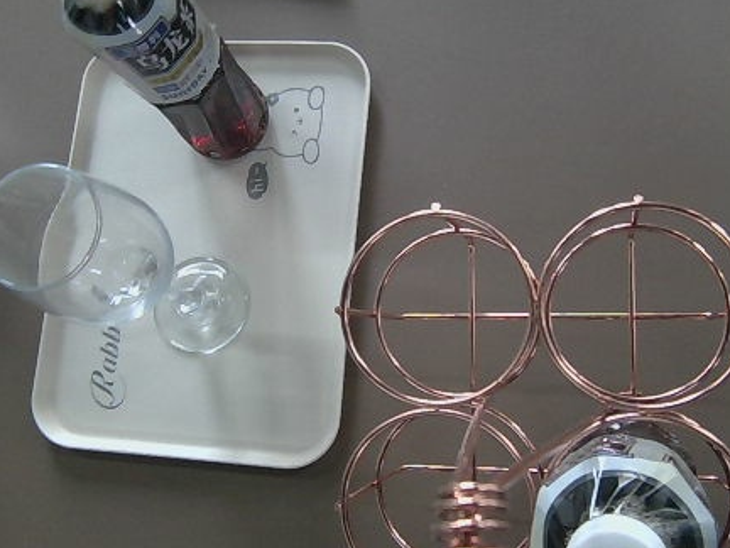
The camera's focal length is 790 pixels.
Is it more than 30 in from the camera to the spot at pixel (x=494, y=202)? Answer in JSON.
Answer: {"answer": false}
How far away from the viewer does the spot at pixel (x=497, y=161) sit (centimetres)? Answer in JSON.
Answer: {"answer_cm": 54.6}
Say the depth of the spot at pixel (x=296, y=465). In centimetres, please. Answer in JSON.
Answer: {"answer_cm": 51.3}
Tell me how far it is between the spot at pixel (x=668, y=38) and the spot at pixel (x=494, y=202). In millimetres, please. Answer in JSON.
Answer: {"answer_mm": 166}
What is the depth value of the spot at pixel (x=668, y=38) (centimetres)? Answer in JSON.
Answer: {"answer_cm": 54.3}
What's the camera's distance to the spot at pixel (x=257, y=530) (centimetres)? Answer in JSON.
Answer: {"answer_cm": 52.1}
